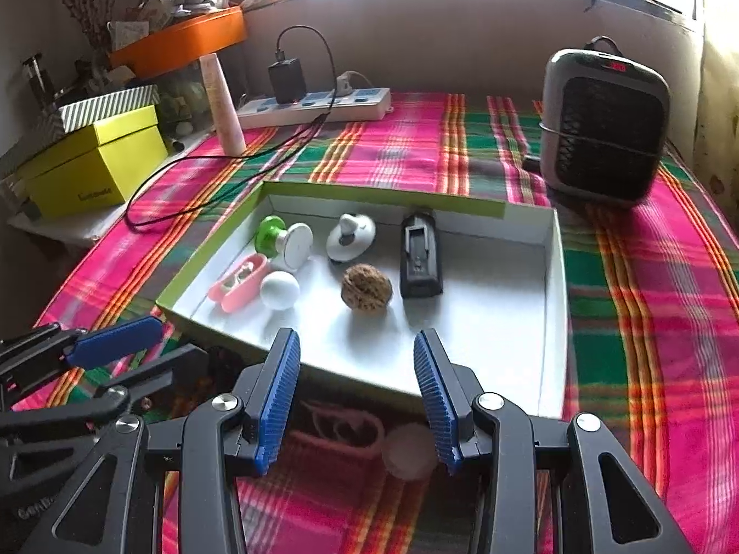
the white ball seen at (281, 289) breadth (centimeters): 2.6
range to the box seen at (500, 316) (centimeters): 19.1
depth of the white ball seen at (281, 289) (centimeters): 21.0
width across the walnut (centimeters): 3.0
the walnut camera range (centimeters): 19.5
